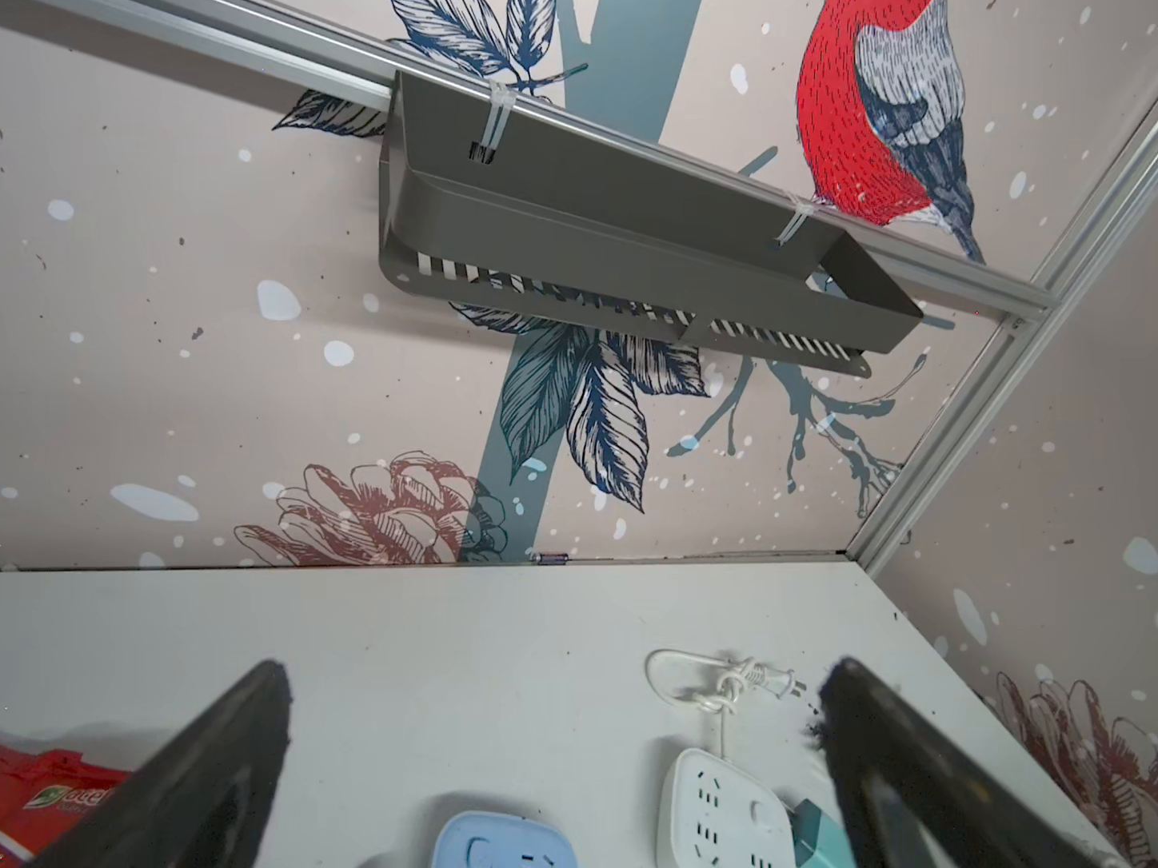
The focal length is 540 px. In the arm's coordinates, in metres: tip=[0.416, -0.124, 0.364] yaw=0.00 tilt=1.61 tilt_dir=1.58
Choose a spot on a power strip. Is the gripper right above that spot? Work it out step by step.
Power strip: pixel (724, 822)
Where the gripper would land: below the picture
Offset right in the picture ≈ 0.239 m
Offset up in the picture ≈ 0.175 m
Picture right, in the arm's axes = (cos(yaw), sin(yaw)) = (cos(0.00), sin(0.00)) = (1.000, 0.000)
Picture up, in the arm's axes = (-sin(yaw), cos(yaw)) = (0.000, 1.000)
Move = offset right × picture right + offset up × picture up = 0.239 × (1.000, 0.000) + 0.175 × (0.000, 1.000) = (0.239, 0.175) m
Target = tip + move = (0.416, -0.124) + (0.239, 0.175) = (0.655, 0.051) m
Distance to move = √(0.239² + 0.175²) = 0.296 m
Lined up (within 0.02 m)? 0.296 ≥ 0.02, so no
